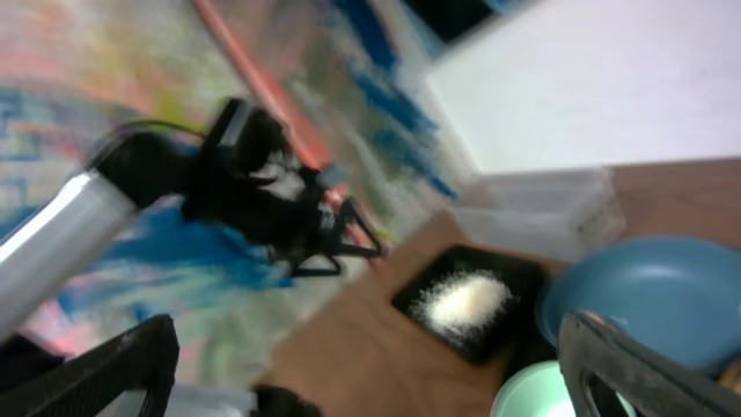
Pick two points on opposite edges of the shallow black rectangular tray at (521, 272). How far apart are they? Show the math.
True size ≈ 18.8 cm
Edge pixels: (440, 340), (503, 255)
Apparent size = √((503 − 440)² + (340 − 255)²) = 106 px
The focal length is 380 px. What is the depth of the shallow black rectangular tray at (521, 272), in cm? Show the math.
Distance from the camera = focal length × true size ÷ apparent size = 380 × 18.8 ÷ 106 = 67.4 cm
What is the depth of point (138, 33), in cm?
85.2
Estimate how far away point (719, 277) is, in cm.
40.4
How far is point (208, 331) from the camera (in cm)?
92.8
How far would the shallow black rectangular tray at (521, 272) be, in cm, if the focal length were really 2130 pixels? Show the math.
Distance from the camera = focal length × true size ÷ apparent size = 2130 × 18.8 ÷ 106 = 377.8 cm
